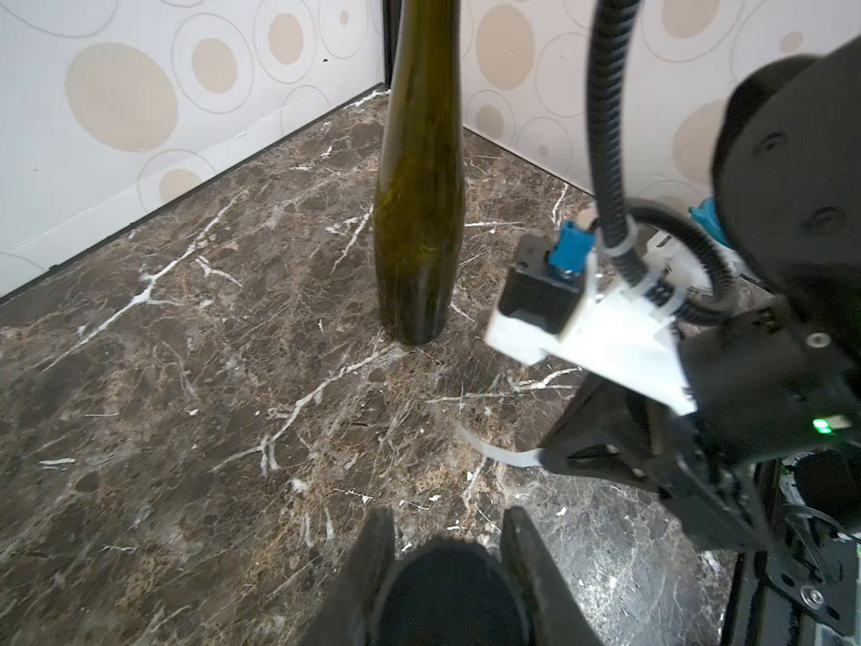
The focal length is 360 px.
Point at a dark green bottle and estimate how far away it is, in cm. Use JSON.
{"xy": [418, 223], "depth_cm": 26.1}
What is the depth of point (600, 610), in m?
0.287
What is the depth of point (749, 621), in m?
0.293
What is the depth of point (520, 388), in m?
0.377
